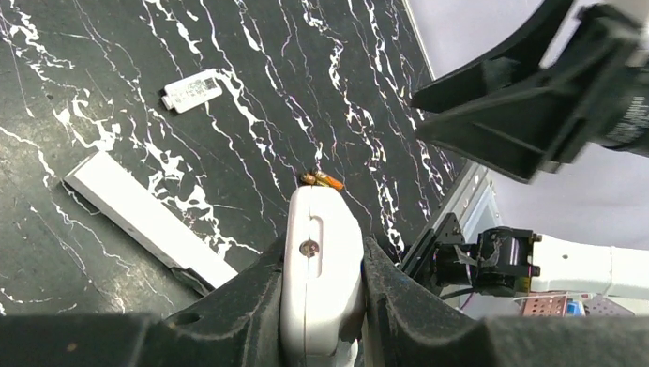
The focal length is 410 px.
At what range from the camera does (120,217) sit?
27.6cm

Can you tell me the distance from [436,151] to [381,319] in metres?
0.630

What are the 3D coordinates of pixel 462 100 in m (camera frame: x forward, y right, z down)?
(0.297, 0.102, -0.061)

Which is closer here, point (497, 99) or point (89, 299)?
point (497, 99)

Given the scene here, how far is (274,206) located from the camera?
406mm

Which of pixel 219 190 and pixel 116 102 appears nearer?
pixel 116 102

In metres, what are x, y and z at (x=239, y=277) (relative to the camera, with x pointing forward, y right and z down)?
(0.101, -0.021, 0.023)

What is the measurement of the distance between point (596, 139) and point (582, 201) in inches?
22.76

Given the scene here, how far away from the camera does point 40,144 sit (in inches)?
10.55

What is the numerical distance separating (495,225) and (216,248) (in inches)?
25.86

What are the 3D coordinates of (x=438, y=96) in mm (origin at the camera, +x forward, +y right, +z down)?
(298, 84, -64)

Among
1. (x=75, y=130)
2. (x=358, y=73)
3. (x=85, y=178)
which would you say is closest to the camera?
(x=85, y=178)

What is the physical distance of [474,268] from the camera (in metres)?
0.564

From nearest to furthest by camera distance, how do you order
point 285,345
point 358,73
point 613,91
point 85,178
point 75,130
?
1. point 285,345
2. point 613,91
3. point 85,178
4. point 75,130
5. point 358,73

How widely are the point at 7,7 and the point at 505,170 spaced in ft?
1.118

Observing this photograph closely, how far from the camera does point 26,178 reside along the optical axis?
260 millimetres

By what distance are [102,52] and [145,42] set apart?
37 millimetres

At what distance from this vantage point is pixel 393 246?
21.68 inches

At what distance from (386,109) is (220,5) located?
27.5 cm

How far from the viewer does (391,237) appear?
0.548 meters

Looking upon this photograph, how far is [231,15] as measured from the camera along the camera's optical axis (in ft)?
1.302

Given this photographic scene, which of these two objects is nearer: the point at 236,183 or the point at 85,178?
the point at 85,178

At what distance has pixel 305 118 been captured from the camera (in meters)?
0.456
